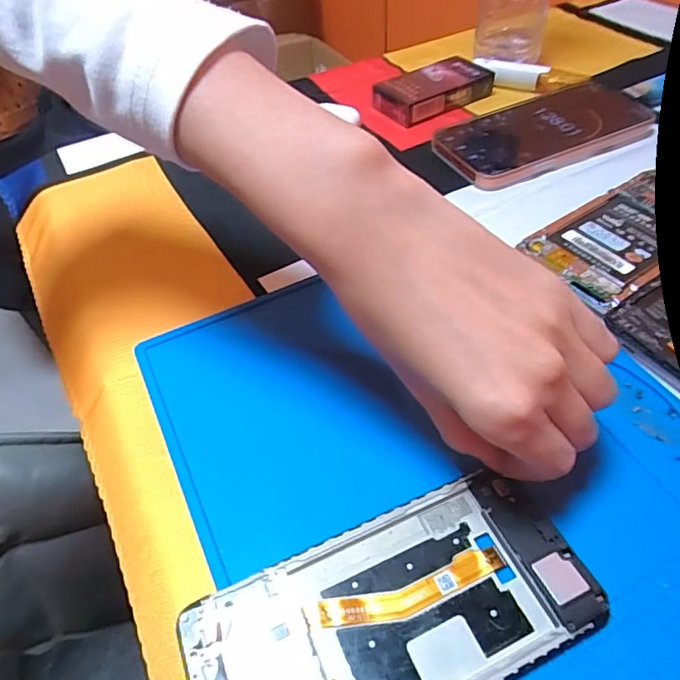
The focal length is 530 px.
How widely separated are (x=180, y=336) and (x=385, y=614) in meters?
0.183

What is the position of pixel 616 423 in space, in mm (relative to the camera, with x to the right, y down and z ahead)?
(133, 40, 254)

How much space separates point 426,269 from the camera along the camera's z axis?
6.97 inches

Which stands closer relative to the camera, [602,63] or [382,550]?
[382,550]

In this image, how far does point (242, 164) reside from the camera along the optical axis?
0.178m

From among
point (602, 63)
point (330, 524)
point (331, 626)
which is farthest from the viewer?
point (602, 63)

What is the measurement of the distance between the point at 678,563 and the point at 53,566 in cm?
46.1

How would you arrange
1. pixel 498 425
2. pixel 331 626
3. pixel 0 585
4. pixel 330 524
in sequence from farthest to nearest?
1. pixel 0 585
2. pixel 330 524
3. pixel 331 626
4. pixel 498 425

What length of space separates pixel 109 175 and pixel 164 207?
0.249ft

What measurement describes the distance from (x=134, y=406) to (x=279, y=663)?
0.146 metres

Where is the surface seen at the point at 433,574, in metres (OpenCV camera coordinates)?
(0.037, 0.093, 0.209)

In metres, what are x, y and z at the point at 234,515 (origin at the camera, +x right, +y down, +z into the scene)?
(-0.047, 0.078, 0.233)

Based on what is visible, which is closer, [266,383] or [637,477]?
[637,477]

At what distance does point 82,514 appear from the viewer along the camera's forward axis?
44.4 centimetres

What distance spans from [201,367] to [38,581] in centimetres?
31.2

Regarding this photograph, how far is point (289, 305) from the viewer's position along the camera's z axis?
313 mm

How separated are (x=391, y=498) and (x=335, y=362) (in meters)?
0.083

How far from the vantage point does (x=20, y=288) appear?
3.218 feet

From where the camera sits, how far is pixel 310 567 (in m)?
0.212

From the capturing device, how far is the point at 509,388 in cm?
16.7

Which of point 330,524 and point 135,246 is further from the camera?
point 135,246

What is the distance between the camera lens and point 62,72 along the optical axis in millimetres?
192

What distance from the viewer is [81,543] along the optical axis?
453 mm
